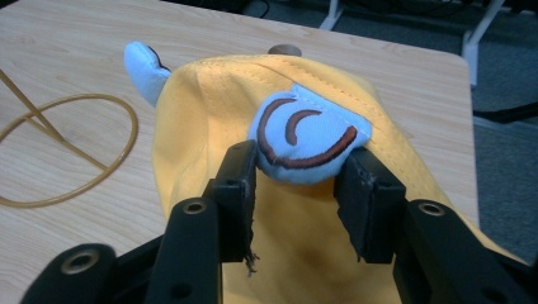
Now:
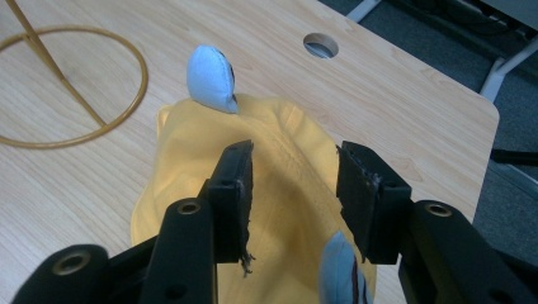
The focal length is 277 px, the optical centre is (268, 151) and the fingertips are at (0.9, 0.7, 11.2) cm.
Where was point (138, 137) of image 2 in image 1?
[139, 170]
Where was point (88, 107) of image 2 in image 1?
[89, 158]
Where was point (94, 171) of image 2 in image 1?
[105, 209]
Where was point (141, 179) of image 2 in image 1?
[149, 205]
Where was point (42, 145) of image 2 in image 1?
[54, 199]
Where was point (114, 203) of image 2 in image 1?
[128, 231]
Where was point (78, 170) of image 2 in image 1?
[89, 212]
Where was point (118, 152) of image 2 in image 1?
[123, 188]
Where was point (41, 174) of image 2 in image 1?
[57, 224]
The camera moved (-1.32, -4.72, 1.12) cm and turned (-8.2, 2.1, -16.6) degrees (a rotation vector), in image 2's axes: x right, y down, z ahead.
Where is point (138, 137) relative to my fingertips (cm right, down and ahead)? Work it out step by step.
In image 1: (139, 170)
Lens distortion: small
Corrected for the turn = (139, 170) rotated by (8.2, -2.1, 16.6) degrees = (131, 91)
Disparity in y = 91 - 137 = -46 px
Pixels from centre = 91 - 151 = -60 px
Depth = (focal length × move down - pixels from centre × move ahead) / disparity = (277 × (-4.72) - (-60) × 1.12) / (-46) = (-1307.44 - (-67.2)) / (-46) = -1240.24 / (-46) = 27.0 cm
Right of the camera = (x - centre x) × depth / focal length = (138 - 268) × 27.0 / 277 = -12.7 cm
Down from the camera = (y - centre y) × depth / focal length = (137 - 151) × 27.0 / 277 = -1.4 cm
Offset = (right, down, depth) - fingertips = (-12.7, -1.4, 27.0) - (0.9, 0.7, 11.2) = (-13.6, -2.1, 15.8) cm
Between the fingers? no
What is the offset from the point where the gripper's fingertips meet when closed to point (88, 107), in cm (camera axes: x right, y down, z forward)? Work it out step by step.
In image 1: (89, 158)
Lens distortion: small
Corrected for the turn = (89, 158) rotated by (8.2, -2.1, 16.6) degrees = (82, 63)
Disparity in y = 63 - 107 = -44 px
Pixels from centre = 63 - 151 = -88 px
Depth = (focal length × move down - pixels from centre × move ahead) / disparity = (277 × (-4.72) - (-88) × 1.12) / (-44) = (-1307.44 - (-98.56)) / (-44) = -1208.88 / (-44) = 27.5 cm
Right of the camera ≈ -18.1 cm
Down from the camera ≈ -4.5 cm
Offset = (right, down, depth) - fingertips = (-18.1, -4.5, 27.5) - (0.9, 0.7, 11.2) = (-19.0, -5.2, 16.3) cm
Between the fingers? no
